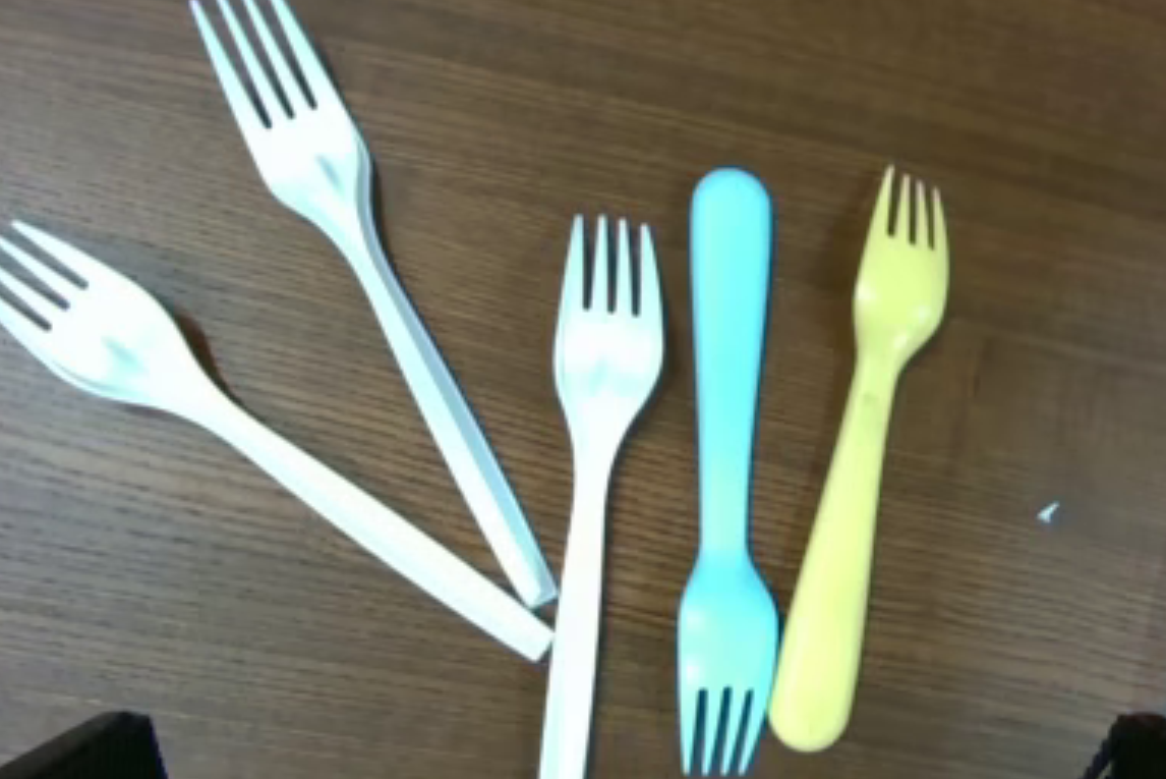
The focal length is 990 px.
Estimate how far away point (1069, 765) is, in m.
0.266
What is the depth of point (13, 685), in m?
0.229
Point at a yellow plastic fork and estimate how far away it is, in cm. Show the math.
Pixel: (905, 255)
Endpoints: (795, 746), (924, 189)
Size in pixels = sqrt((924 - 795)^2 + (746 - 189)^2) = 572 px
Physical size: about 15.5 cm
Depth = focal length * physical size / size in pixels = 990 * 15.5 / 572 = 26.8 cm
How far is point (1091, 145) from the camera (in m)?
0.295
